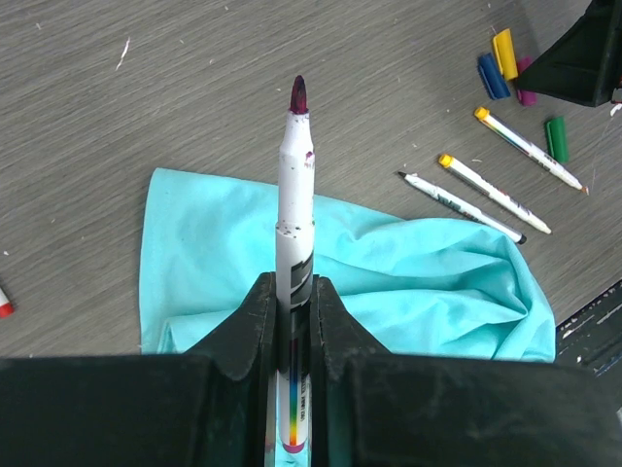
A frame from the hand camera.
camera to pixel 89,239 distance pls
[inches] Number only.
11.3
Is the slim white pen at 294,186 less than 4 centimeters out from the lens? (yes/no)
No.
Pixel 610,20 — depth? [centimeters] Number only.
28.5
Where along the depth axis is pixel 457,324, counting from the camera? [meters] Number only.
0.329
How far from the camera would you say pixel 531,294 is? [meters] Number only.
0.318
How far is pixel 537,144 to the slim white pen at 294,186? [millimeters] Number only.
369
